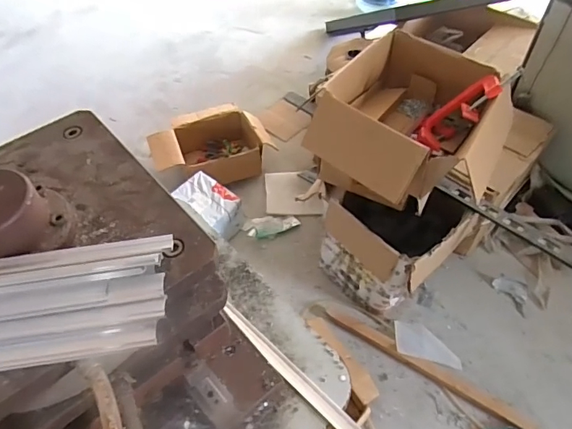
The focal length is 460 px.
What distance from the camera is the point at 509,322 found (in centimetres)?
155.8

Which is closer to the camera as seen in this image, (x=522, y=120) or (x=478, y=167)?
(x=478, y=167)

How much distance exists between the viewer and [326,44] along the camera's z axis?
98.77 inches

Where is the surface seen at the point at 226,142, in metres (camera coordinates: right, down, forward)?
(-0.253, -0.306, 1.967)

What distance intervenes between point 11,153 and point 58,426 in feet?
0.753

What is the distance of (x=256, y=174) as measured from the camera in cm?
189.9

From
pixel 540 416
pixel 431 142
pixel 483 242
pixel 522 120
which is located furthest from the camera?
pixel 483 242

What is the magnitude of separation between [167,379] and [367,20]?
7.565ft

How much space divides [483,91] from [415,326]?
78.1 centimetres

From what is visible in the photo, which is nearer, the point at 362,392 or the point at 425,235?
the point at 362,392

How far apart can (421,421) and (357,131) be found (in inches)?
34.16

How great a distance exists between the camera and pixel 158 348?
1.153ft

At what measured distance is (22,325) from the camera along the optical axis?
293 mm

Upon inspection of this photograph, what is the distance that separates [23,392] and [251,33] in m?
2.651

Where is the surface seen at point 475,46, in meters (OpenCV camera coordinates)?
(0.787, -0.698, 1.932)

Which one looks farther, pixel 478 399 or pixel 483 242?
pixel 483 242

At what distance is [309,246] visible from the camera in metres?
1.732

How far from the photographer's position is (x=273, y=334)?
0.581 meters

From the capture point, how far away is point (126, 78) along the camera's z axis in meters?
2.181

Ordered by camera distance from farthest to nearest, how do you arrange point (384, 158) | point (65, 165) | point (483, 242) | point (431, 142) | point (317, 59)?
1. point (317, 59)
2. point (483, 242)
3. point (431, 142)
4. point (384, 158)
5. point (65, 165)

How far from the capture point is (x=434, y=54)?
131.3cm

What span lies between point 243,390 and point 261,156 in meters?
1.468

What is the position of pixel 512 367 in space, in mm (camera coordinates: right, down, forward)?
(716, 483, 1466)
